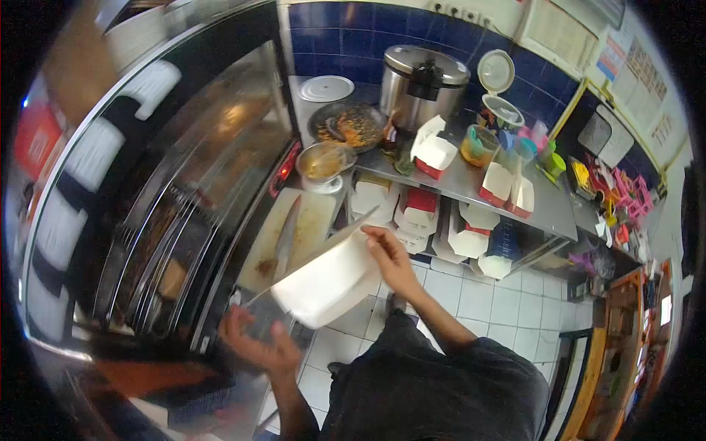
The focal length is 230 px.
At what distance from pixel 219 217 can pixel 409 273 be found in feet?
1.740

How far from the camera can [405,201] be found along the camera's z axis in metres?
1.458

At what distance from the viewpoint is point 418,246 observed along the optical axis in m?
1.487

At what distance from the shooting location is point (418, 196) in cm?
140.3

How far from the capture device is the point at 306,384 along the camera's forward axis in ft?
3.794

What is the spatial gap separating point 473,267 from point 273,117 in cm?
150.4

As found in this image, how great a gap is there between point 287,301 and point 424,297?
0.241 metres

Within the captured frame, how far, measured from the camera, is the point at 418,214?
57.22 inches

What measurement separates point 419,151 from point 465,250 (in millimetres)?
773

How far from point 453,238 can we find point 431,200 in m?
0.282

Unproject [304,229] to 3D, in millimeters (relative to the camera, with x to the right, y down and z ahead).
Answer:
(-163, 33, 739)

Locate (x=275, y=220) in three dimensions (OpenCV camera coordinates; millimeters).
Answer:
(-269, 5, 743)

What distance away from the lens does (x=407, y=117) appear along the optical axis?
0.938m

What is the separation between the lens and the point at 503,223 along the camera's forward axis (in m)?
1.266

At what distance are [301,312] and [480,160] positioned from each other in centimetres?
98.2

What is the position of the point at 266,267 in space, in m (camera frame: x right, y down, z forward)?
(-0.279, 0.152, 0.674)

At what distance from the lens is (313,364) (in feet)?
3.975

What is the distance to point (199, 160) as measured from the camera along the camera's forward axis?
49.9 cm
